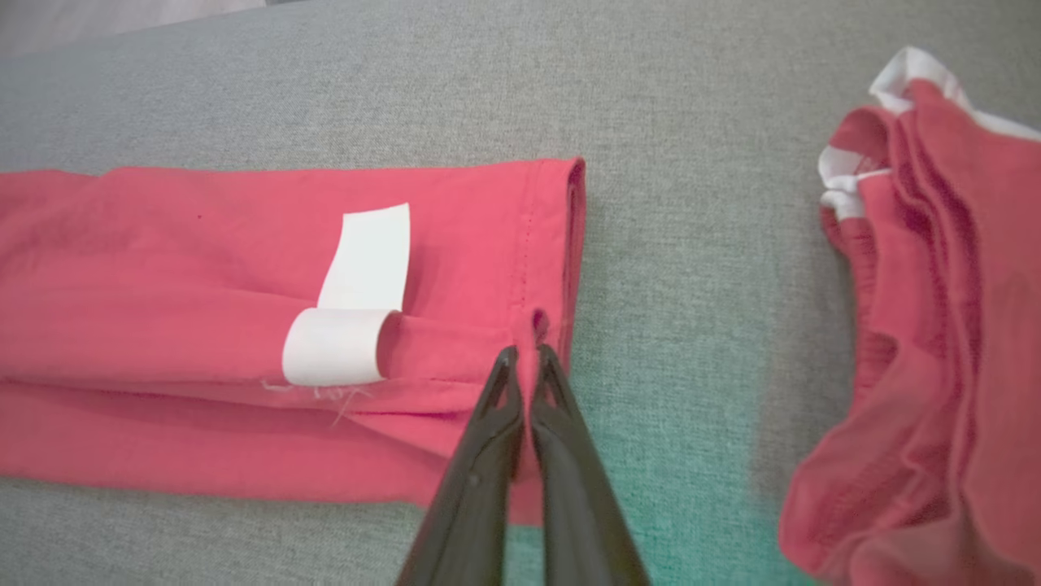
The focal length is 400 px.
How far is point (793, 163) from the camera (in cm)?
14.6
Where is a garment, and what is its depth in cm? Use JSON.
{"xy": [164, 261], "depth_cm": 14.7}
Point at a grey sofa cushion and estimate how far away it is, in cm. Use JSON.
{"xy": [695, 92], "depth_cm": 16.3}
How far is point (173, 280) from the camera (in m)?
0.144
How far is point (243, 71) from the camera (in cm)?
20.7
